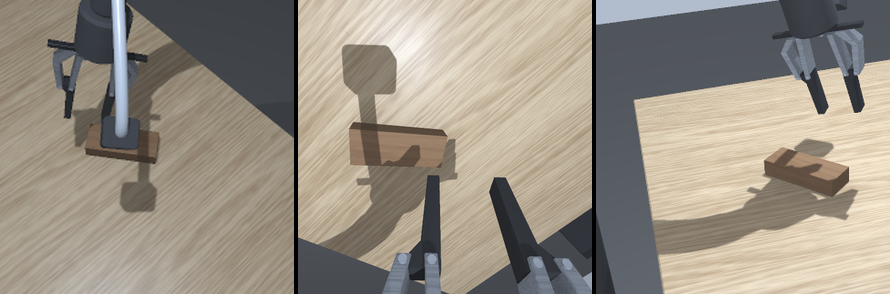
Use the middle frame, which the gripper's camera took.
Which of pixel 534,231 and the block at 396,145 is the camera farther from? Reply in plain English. From the camera's viewpoint, the farther of pixel 534,231 and the block at 396,145 is pixel 534,231.
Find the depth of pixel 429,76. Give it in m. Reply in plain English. Looking through the camera, pixel 429,76 is about 0.213 m away.
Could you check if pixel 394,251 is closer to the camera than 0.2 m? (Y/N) N
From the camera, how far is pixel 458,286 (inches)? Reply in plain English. The camera sees pixel 458,286 at a depth of 18.2 in.
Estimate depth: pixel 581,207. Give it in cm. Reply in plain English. Seen from the camera, pixel 581,207 lies at a depth of 43.9 cm.
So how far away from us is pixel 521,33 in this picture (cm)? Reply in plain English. In camera coordinates, pixel 521,33 has a depth of 22.2 cm.
